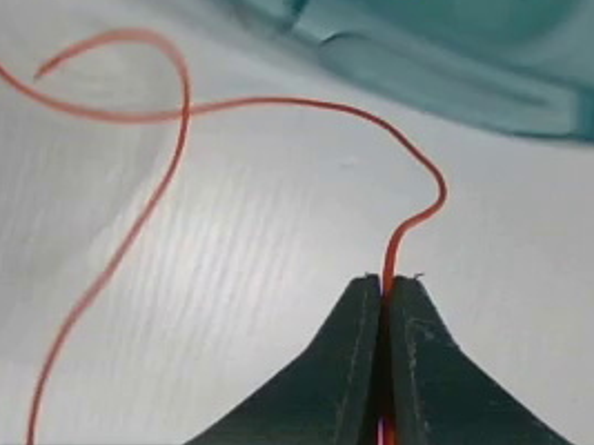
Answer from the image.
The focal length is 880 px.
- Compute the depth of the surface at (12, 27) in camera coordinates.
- 0.283 meters
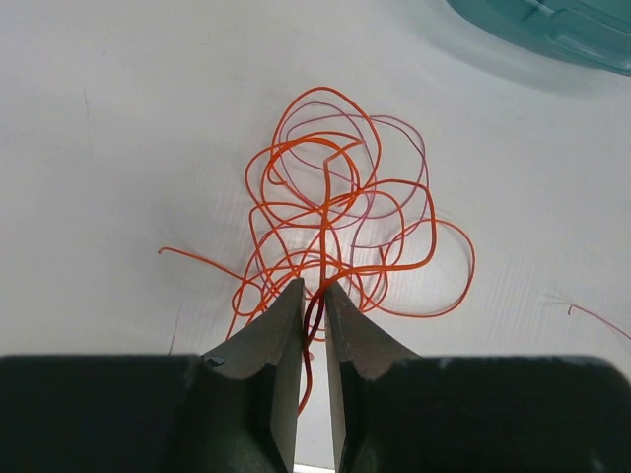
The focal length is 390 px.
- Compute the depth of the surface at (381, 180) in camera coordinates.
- 0.290 meters
